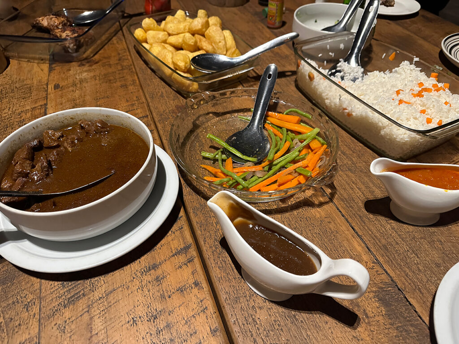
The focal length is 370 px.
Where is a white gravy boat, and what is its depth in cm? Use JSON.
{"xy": [277, 276], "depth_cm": 37.7}
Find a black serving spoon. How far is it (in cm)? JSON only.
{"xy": [254, 127], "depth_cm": 59.9}
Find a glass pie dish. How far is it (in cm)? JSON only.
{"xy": [230, 122], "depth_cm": 63.9}
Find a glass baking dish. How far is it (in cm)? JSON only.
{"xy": [184, 80], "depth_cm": 67.2}
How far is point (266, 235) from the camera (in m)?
0.42
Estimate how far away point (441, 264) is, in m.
0.46
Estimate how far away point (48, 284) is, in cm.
44.0
